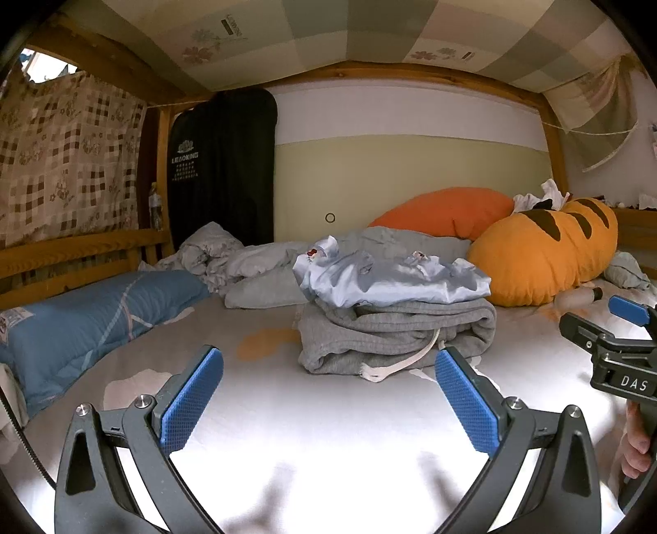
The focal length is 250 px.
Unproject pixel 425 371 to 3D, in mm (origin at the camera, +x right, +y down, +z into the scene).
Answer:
(126, 127, 287)

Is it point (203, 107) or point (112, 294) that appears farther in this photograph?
point (203, 107)

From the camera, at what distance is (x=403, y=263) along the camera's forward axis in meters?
0.39

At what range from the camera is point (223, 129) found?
2.806 feet

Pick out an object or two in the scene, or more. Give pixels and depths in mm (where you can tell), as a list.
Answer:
- rumpled duvet (254, 263): 739 mm
- wooden rail (74, 254)
- blue quilt (82, 312)

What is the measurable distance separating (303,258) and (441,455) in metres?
0.29

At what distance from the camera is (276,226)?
1021 mm

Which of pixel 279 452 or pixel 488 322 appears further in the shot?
pixel 488 322

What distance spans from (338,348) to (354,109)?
1001 millimetres

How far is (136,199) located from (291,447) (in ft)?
3.61

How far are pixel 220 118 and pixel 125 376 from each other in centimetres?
100.4

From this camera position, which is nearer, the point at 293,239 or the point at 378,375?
the point at 378,375

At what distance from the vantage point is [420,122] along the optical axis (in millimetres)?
904

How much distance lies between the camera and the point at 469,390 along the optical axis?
72 mm

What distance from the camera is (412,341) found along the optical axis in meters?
0.32

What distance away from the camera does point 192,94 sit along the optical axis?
32.76 inches

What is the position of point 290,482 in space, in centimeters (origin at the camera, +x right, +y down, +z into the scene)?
(-2.8, 15.7, 13.9)

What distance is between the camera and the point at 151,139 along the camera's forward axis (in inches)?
33.02
